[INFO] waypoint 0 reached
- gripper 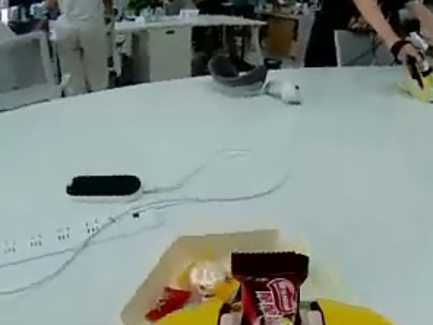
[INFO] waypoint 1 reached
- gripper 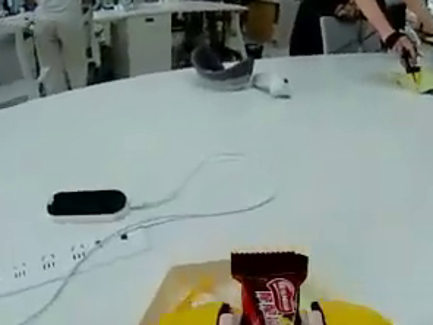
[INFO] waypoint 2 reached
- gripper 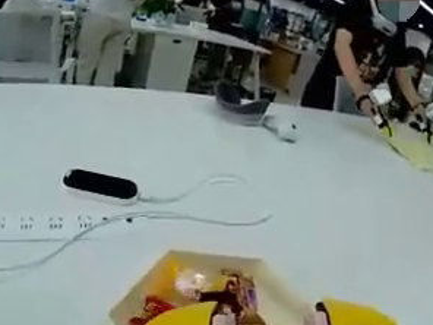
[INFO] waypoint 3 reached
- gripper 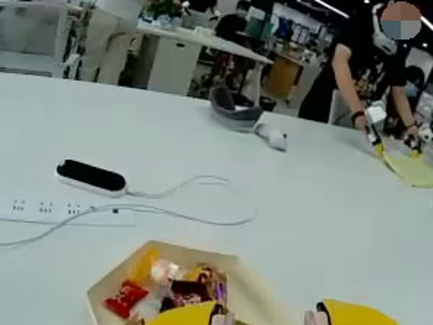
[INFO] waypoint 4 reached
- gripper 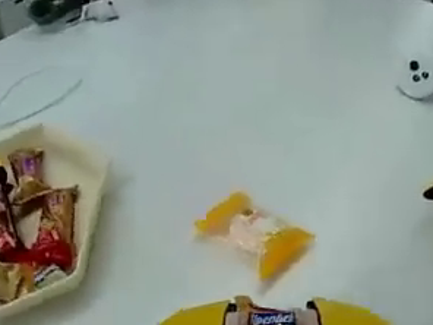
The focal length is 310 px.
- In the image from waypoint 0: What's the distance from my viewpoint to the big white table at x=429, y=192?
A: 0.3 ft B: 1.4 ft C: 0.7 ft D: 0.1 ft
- B
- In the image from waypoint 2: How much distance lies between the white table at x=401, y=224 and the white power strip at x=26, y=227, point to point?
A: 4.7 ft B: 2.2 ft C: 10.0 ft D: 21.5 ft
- B
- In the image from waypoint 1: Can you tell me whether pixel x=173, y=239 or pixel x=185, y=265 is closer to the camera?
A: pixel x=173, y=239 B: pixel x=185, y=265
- B
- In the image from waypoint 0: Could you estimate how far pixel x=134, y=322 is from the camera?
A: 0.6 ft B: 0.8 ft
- B
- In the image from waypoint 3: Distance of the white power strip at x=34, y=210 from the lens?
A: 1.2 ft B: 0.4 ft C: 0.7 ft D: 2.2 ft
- A
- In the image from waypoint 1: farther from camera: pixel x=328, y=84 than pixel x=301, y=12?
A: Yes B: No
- B
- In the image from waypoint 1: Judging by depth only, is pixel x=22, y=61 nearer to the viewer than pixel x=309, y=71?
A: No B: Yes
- A
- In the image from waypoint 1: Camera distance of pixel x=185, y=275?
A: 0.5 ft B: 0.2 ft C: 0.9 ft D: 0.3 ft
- C
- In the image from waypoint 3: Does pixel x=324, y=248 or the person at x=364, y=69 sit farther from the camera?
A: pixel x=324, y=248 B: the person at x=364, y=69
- B
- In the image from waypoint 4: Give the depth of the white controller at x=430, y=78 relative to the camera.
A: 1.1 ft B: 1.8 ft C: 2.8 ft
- A
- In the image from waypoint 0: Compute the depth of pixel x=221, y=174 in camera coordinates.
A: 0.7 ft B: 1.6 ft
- B
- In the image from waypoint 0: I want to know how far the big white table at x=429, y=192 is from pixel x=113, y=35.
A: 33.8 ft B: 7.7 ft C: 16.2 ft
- B
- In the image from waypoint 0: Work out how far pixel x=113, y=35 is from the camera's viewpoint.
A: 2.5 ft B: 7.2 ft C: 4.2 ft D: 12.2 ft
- B
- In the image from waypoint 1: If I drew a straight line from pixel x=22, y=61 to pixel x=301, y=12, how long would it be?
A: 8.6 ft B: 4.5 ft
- B
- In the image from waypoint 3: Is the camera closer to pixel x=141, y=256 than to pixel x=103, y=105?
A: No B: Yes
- B
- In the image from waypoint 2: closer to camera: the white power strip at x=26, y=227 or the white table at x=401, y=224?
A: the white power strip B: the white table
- A
